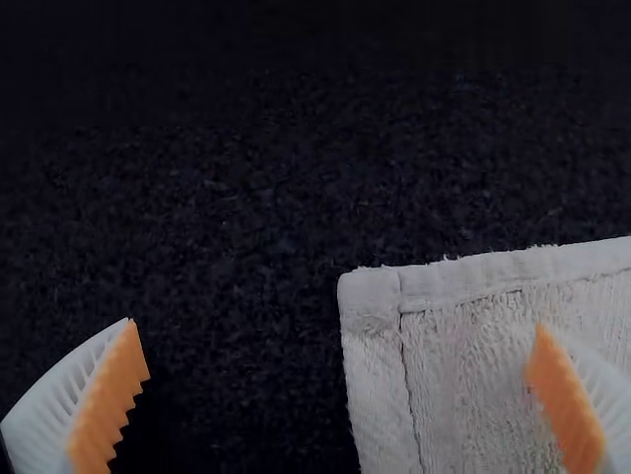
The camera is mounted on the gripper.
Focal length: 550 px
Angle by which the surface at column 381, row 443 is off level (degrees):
2
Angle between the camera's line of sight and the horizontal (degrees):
65
